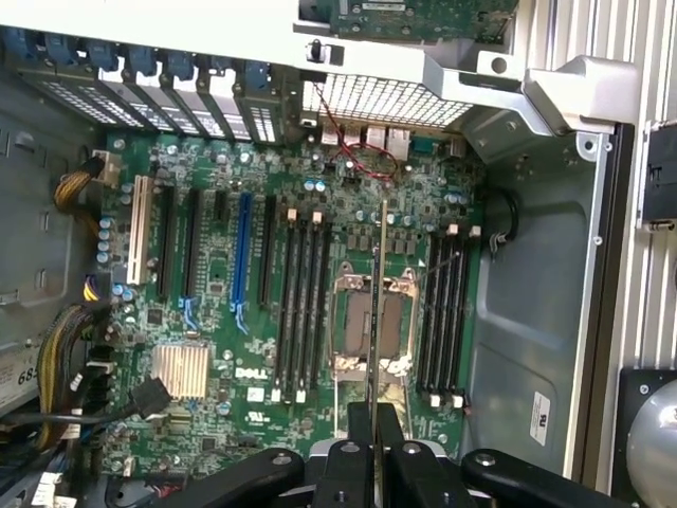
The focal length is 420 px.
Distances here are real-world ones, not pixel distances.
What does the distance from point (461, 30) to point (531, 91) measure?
14.0 centimetres

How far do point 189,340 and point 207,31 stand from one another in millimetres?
241

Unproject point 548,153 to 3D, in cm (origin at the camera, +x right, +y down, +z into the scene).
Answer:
(13.1, -6.5, 25.6)

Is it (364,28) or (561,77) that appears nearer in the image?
(561,77)

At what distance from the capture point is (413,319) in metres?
0.367

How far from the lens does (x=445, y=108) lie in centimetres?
28.2

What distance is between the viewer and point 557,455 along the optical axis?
0.782 ft

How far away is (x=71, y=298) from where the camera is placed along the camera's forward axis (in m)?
0.313

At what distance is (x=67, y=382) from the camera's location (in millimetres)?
266

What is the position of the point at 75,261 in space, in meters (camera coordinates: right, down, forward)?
(-0.201, 0.002, 0.317)

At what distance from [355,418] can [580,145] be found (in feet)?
0.625

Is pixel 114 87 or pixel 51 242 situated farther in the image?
pixel 51 242

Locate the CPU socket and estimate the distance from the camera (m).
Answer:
(390,324), 0.364 m

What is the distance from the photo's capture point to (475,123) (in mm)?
291

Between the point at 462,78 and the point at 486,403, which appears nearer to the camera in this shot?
the point at 462,78

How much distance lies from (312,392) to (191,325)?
0.380 feet

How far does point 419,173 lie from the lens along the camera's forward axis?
363 mm

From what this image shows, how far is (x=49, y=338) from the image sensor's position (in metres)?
0.254

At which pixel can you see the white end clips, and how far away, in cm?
[316, 217], 33.6 cm
